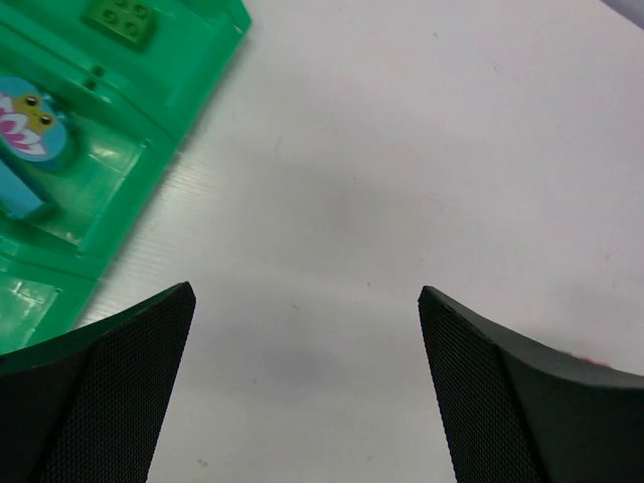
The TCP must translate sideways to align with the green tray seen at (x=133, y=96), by 12.0cm left.
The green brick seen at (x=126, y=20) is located 28.3cm from the end effector's fingertips.
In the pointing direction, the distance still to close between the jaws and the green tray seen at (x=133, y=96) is 15.7cm.
